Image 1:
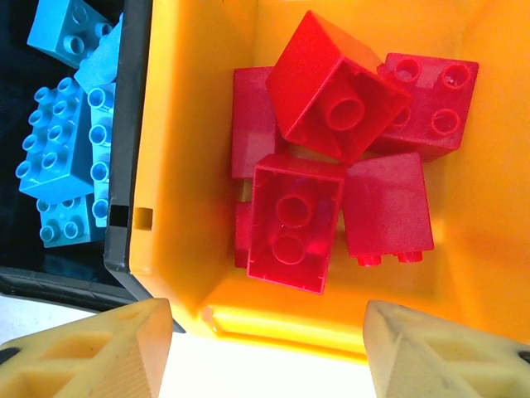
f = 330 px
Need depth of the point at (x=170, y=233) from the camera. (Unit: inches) 4.1
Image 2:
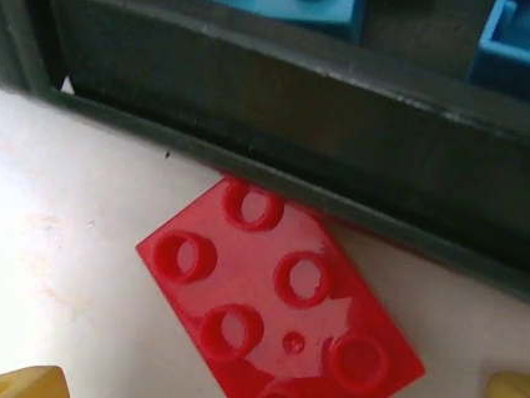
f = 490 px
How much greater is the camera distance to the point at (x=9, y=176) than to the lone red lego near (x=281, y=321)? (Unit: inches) 1.7
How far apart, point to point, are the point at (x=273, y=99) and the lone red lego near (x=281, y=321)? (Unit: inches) 1.5
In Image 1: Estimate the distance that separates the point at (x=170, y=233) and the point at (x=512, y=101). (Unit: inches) 4.5
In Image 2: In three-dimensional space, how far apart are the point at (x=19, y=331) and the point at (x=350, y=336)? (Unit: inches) 3.3
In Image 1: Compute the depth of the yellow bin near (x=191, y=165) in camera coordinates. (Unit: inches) 4.4
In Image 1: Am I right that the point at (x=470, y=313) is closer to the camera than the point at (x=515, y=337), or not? No.
